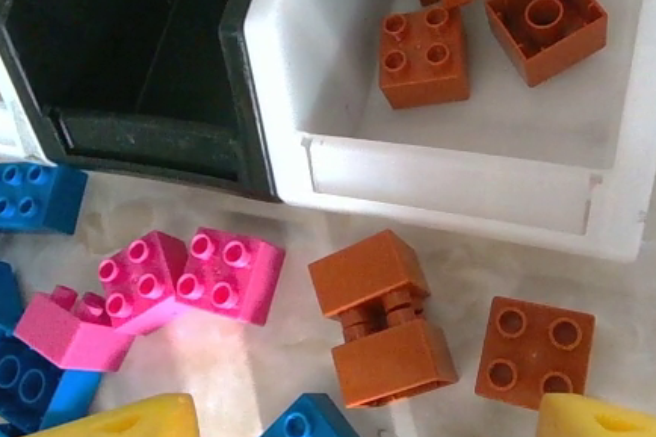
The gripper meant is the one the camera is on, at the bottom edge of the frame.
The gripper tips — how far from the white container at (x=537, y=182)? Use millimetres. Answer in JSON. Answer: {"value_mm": 103}
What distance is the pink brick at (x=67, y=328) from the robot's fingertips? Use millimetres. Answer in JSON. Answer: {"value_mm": 180}
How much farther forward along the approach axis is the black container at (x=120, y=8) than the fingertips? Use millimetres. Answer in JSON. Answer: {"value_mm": 218}
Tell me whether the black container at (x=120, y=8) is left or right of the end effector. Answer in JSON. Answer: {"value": "left"}
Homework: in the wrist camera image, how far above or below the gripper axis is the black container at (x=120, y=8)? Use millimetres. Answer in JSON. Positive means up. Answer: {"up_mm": 33}
